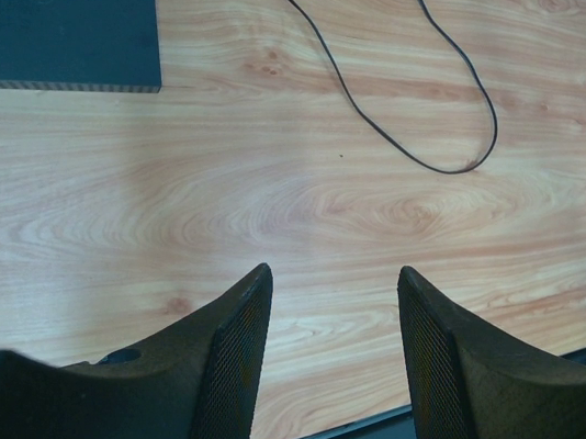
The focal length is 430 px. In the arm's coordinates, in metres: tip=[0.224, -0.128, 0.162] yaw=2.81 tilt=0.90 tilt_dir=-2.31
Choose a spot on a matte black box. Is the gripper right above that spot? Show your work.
Matte black box: pixel (68, 14)
Going straight down, the gripper lands at: (232, 233)
Error right in the picture ≈ -0.090 m
Error up in the picture ≈ 0.116 m
Picture right, in the arm's axes = (cos(yaw), sin(yaw)) = (cos(2.81), sin(2.81)) = (-0.946, 0.326)
Picture up, in the arm's axes = (-sin(yaw), cos(yaw)) = (-0.326, -0.946)
Move = error right * picture right + error up * picture up = -0.090 * (-0.946, 0.326) + 0.116 * (-0.326, -0.946) = (0.047, -0.139) m
New position = tip + move = (0.224, -0.128) + (0.047, -0.139) = (0.271, -0.267) m
Distance to move = sqrt(0.047^2 + (-0.139)^2) = 0.147 m
Lined up (within 0.02 m)? 0.147 >= 0.02, so no
